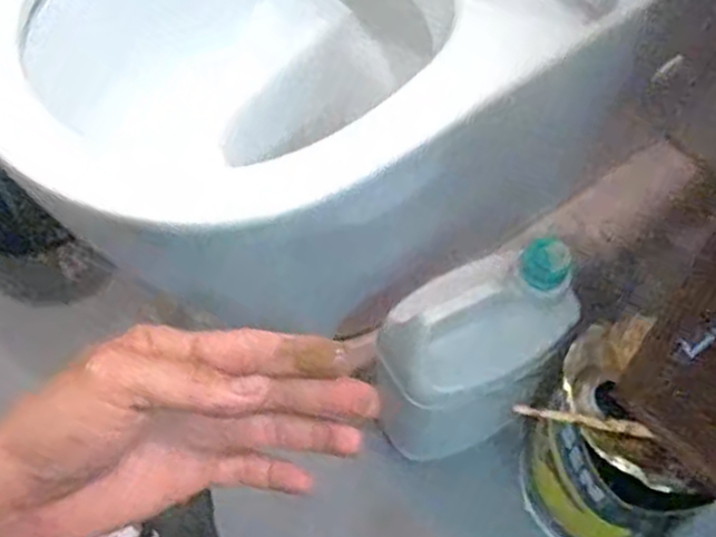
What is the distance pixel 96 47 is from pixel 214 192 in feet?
0.572

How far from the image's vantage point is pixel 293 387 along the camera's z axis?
1.196 ft

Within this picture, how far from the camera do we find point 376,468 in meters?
0.832

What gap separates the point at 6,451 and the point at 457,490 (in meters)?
0.575

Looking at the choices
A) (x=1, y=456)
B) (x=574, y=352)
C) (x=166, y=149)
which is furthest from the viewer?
(x=166, y=149)

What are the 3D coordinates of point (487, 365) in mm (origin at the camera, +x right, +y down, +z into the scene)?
(110, 83, 705)

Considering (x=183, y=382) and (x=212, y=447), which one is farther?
(x=212, y=447)

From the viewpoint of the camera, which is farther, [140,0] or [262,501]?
[262,501]

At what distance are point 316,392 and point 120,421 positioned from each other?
0.085 metres

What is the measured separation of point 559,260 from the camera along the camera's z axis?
0.672m

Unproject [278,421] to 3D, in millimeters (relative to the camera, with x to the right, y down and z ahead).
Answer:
(-35, 68, 371)

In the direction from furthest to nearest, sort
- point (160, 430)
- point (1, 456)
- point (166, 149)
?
point (166, 149) > point (160, 430) > point (1, 456)

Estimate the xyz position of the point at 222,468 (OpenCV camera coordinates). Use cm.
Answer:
(-6.1, 9.0, 37.8)

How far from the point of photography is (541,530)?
0.798 m

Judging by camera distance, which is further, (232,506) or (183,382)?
(232,506)

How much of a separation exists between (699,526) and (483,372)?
0.346 metres

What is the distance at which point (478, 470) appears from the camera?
828 mm

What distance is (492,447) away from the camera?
831 millimetres

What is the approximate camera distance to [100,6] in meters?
0.669

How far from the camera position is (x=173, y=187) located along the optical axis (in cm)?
77.2

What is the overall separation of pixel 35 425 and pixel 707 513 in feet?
2.470

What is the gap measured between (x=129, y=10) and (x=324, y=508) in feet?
1.609

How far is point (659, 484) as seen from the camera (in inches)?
23.85
